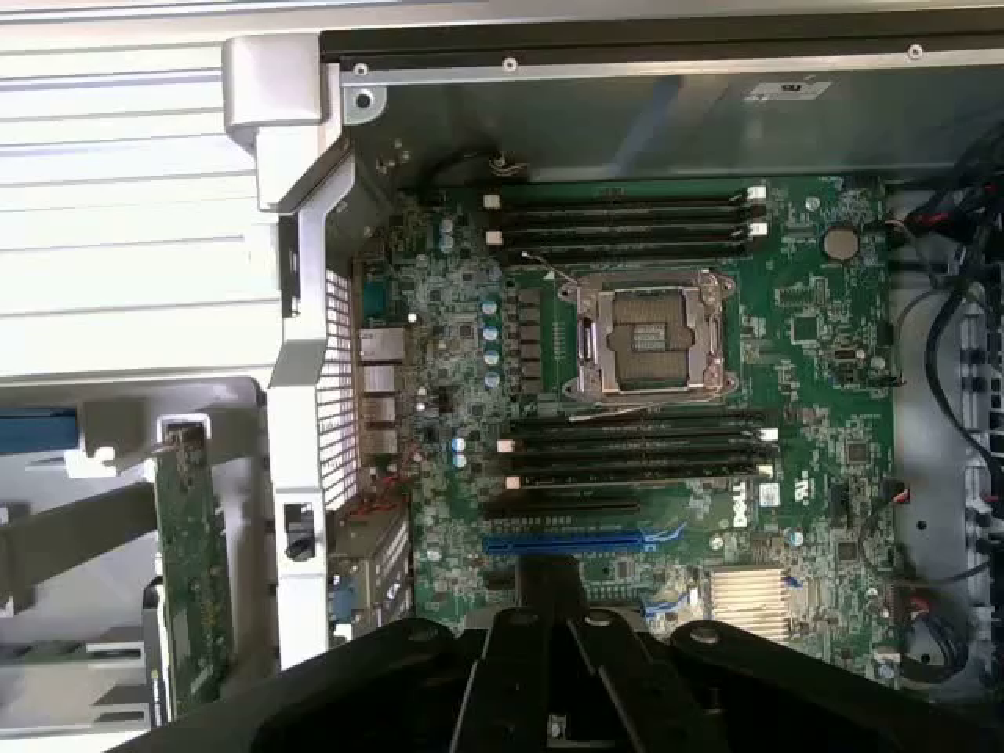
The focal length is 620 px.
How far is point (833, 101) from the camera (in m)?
0.255
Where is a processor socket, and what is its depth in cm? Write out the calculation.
Pixel: (650, 328)
Opposite edges: (578, 340), (722, 335)
Span in the image = √((722 − 578)² + (340 − 335)²) = 144 px
True span ≈ 8.2 cm
Distance from the camera = focal length × true span / span in the image = 620 × 8.2 / 144 = 35.3 cm
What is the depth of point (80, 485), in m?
0.372
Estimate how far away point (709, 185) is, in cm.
35.4
